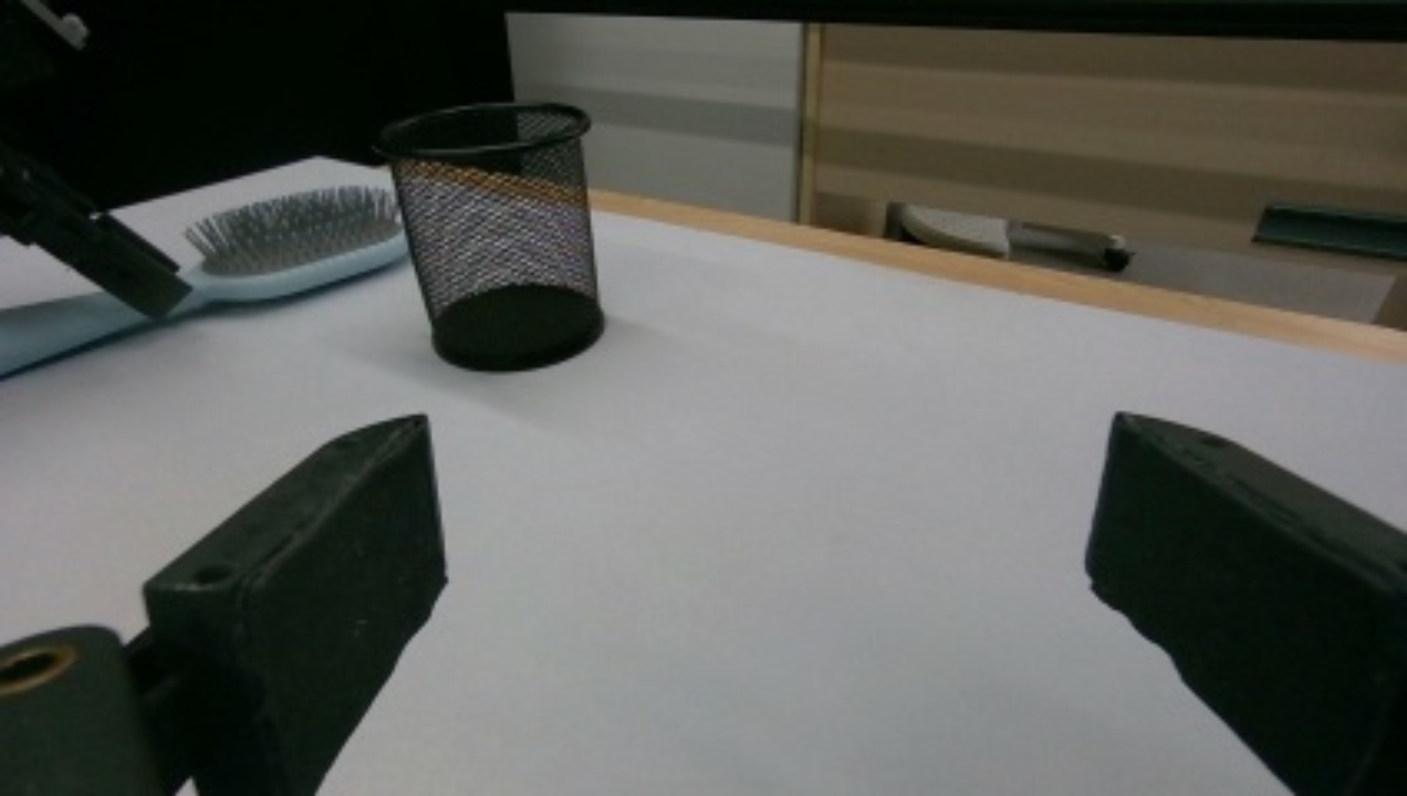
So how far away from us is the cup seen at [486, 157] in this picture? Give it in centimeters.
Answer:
27.0 centimeters or so.
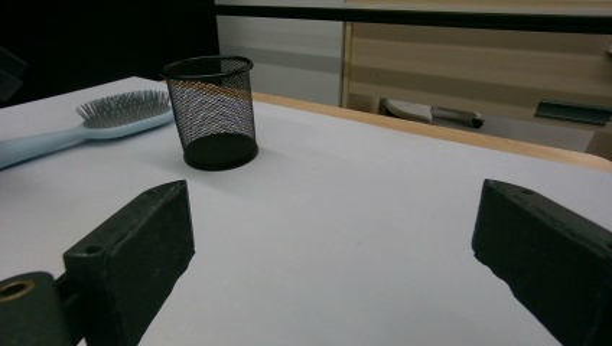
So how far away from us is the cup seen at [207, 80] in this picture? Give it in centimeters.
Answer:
27.4 centimeters or so.
